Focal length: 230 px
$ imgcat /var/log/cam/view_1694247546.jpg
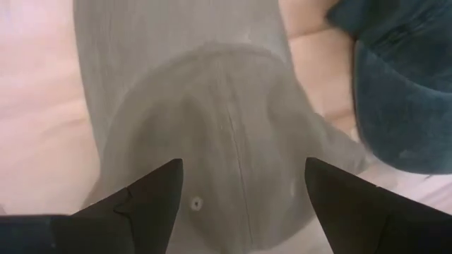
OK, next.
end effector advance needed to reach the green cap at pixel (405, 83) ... 9.0 cm
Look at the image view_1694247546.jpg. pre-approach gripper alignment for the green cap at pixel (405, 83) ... Right: 13.7 cm and up: 2.5 cm
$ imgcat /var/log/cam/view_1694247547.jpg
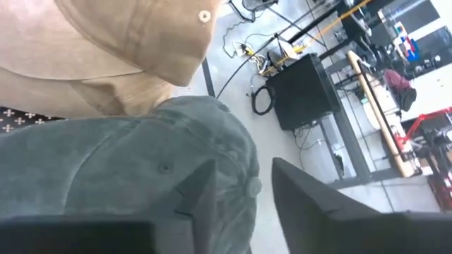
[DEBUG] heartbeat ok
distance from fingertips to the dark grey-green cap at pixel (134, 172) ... 7.4 cm
